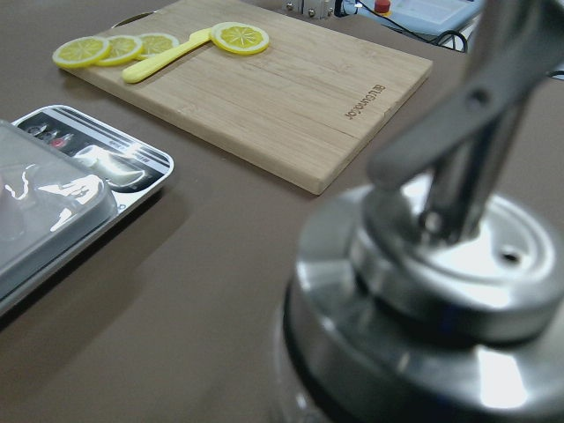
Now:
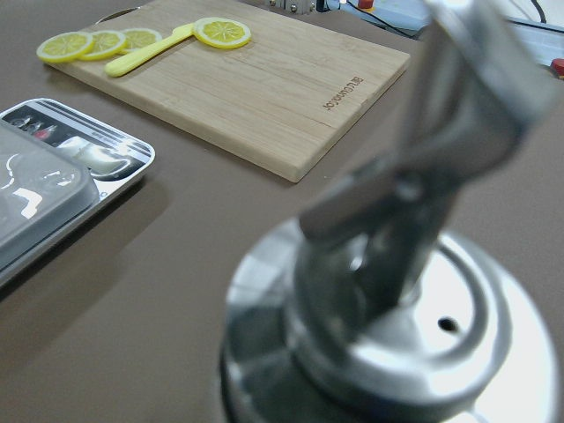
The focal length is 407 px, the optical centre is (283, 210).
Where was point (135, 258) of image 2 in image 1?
[154, 274]
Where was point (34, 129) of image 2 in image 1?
[51, 137]
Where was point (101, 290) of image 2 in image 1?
[119, 307]
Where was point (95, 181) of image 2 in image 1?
[113, 192]
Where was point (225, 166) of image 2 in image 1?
[244, 177]
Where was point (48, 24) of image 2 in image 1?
[64, 28]
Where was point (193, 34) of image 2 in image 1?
[210, 40]
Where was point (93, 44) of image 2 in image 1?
[110, 49]
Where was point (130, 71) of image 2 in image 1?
[147, 78]
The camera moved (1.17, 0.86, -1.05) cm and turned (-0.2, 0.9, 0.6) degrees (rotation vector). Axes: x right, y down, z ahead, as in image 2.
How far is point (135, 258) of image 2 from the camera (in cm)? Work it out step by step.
In image 1: (154, 274)
Lens distortion: small
Corrected for the turn = (154, 274) rotated by (0.2, -0.9, -0.6) degrees = (148, 274)
Shift in y = 274 − 258 = 16 px
Pixels from centre = 274 − 210 = 64 px
Depth = (focal length × move down − pixels from centre × move ahead) ÷ shift = (407 × 0.86 − 64 × (-1.05)) ÷ 16 = (350.02 − (-67.2)) ÷ 16 = 417.22 ÷ 16 = 26.1 cm
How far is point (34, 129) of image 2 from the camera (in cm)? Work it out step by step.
In image 1: (51, 137)
Lens distortion: small
Corrected for the turn = (51, 137) rotated by (0.2, -0.9, -0.6) degrees = (42, 137)
Shift in x = 42 − 34 = 8 px, too small to triangulate
Depth by eye ≈ 32.6 cm
